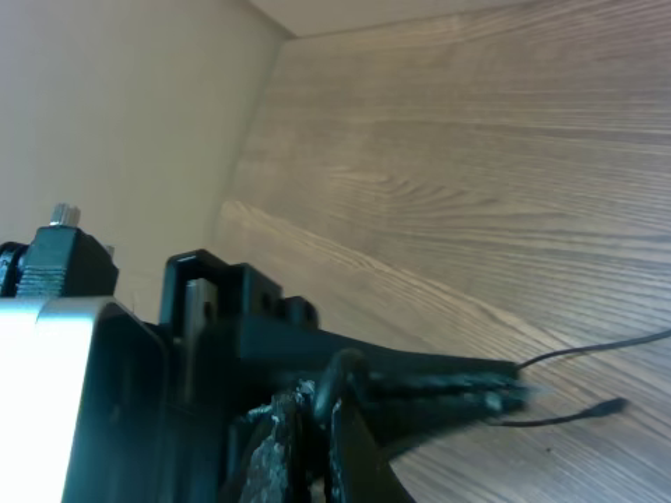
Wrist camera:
Report the depth value at the surface at x=520, y=291.
=> 49.5 cm
Distance of the surface at x=129, y=436 relative to the surface at x=277, y=71?
=> 101.9 cm
Which one is farther, camera-wise: the surface at x=126, y=474 or the surface at x=25, y=200?
=> the surface at x=25, y=200
Find the real distance, not the image one, between the surface at x=520, y=291 and the surface at x=23, y=323.
=> 49.2 cm
